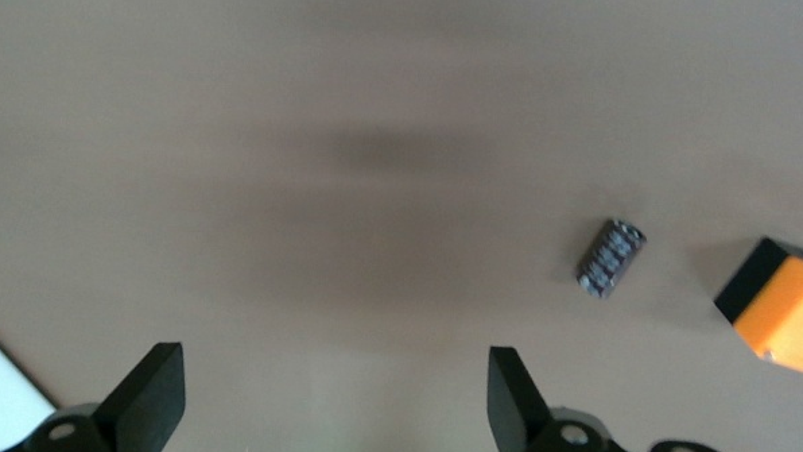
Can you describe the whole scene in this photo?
A robot's gripper looks down at a plain greyish surface that is mostly empty. To the right lie a small dark cylinder with pale markings and, at the edge of the view, a block-like orange and black object. The two dark jaws show at the bottom, and something pale pokes in at the lower left corner.
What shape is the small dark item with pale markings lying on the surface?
A short cylinder
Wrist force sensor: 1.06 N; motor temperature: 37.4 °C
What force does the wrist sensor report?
1.06 N
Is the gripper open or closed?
Open
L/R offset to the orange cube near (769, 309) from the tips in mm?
right 325 mm
